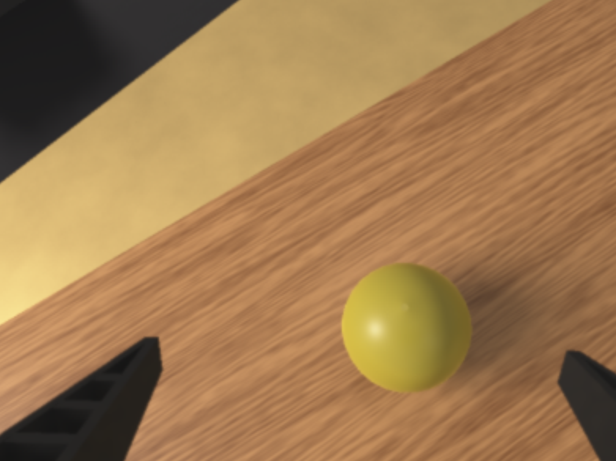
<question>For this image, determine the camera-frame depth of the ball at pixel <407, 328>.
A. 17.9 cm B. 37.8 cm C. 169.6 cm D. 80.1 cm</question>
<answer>A.</answer>
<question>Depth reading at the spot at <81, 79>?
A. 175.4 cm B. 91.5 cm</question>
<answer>A.</answer>
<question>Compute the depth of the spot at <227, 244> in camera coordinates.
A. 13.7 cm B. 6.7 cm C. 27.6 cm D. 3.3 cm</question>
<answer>C.</answer>
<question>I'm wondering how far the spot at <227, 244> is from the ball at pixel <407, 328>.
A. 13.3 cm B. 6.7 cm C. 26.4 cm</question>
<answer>A.</answer>
